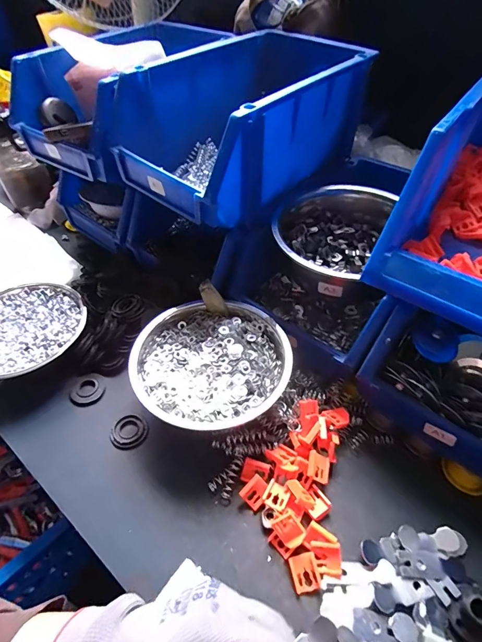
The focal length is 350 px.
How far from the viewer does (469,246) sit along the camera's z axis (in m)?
0.42

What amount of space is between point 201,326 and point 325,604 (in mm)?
320

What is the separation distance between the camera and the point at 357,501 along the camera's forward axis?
37.4 centimetres

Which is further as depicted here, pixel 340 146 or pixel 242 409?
pixel 340 146

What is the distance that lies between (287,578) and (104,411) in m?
0.28

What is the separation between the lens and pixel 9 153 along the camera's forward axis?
0.71 meters

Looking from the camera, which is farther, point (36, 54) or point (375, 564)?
point (36, 54)

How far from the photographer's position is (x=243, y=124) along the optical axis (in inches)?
14.22

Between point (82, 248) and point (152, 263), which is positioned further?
point (82, 248)

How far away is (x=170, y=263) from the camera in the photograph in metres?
0.53

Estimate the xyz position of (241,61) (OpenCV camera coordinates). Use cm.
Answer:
(0.0, -40.8, 54.5)

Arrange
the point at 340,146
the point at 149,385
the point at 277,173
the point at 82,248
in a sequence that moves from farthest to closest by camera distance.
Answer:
the point at 82,248, the point at 340,146, the point at 277,173, the point at 149,385

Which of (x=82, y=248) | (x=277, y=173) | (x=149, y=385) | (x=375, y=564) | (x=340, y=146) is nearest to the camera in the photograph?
(x=375, y=564)

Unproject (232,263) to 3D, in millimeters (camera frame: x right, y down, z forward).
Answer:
(-11, -77, 467)

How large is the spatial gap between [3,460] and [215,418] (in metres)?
0.76

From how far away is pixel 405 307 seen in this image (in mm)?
360

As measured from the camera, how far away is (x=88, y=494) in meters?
0.38

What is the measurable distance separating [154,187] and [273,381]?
0.29m

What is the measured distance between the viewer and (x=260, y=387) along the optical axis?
0.40 m

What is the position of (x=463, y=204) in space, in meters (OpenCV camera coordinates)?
(0.292, -0.153, 0.455)

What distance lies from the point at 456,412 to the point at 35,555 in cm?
58.6

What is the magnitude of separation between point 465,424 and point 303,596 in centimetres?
22.8

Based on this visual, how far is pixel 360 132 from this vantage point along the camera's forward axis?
0.60 metres
